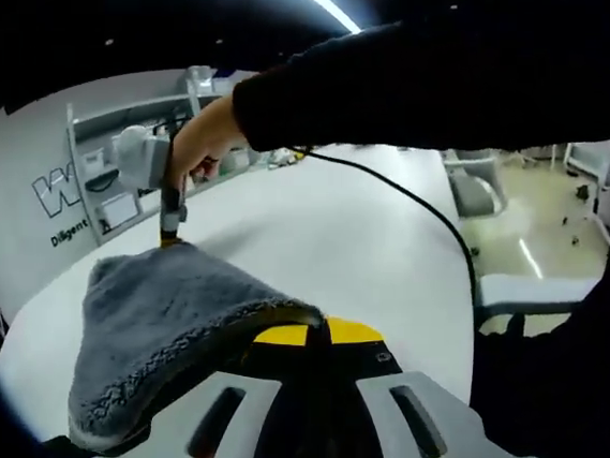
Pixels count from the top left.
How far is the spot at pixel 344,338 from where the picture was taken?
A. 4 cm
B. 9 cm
B

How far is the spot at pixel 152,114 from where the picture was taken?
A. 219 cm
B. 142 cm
A

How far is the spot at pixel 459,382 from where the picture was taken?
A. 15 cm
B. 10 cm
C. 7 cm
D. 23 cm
C

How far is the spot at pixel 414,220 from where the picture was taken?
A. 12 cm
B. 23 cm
B

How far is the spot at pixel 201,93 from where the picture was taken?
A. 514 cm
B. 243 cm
B

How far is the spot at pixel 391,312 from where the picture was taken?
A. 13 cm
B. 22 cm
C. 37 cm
A

